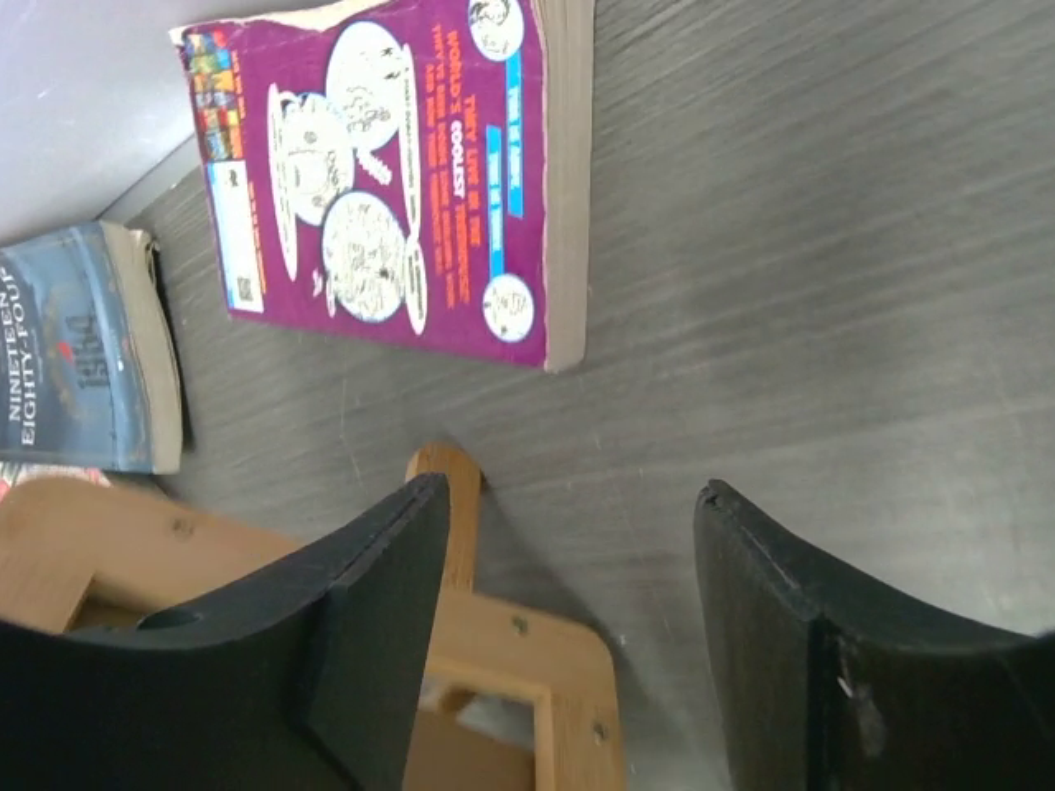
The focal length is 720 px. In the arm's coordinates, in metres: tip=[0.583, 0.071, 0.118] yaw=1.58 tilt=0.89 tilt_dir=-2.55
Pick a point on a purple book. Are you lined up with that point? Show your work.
Purple book: pixel (370, 102)
Where the gripper would land if lowered vertically: (747, 415)
Offset right in the image ≈ -0.135 m
Offset up in the image ≈ 0.108 m
Image right, in the arm's axes = (cos(yaw), sin(yaw)) = (cos(1.58), sin(1.58)) = (-0.009, 1.000)
Image up, in the arm's axes = (-sin(yaw), cos(yaw)) = (-1.000, -0.009)
Move = offset right × image right + offset up × image up = -0.135 × (-0.009, 1.000) + 0.108 × (-1.000, -0.009) = (-0.107, -0.136) m
Goal = tip + move = (0.583, 0.071) + (-0.107, -0.136) = (0.476, -0.065) m
Length of the move = √((-0.107)² + (-0.136)²) = 0.173 m
Lined up (within 0.02 m)? 0.173 ≥ 0.02, so no
